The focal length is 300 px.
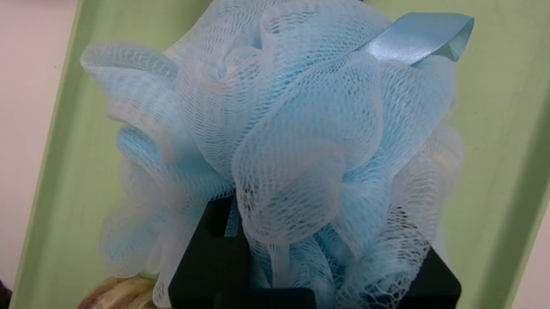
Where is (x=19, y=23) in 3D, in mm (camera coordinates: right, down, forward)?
(-182, -93, 206)

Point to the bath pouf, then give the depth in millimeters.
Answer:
(307,118), 73 millimeters

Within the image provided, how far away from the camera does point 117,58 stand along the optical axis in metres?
0.091

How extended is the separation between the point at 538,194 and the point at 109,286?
0.233m

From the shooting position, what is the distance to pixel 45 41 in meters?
0.202

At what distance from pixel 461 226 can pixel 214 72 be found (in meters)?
0.148

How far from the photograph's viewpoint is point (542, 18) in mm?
146

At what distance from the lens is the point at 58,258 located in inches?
7.79

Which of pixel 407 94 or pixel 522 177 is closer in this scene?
pixel 407 94

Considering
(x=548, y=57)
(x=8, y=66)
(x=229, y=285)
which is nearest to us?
(x=229, y=285)

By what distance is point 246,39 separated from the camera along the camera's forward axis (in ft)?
0.267

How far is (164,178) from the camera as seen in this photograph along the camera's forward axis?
9.2cm

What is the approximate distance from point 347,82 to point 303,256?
4.6 cm

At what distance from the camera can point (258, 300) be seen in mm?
61

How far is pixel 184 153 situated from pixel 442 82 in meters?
0.075

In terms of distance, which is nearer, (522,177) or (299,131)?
(299,131)

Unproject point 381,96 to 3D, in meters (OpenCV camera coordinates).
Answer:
(0.028, -0.015, 0.077)

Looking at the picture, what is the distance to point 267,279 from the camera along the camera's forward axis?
0.077 m
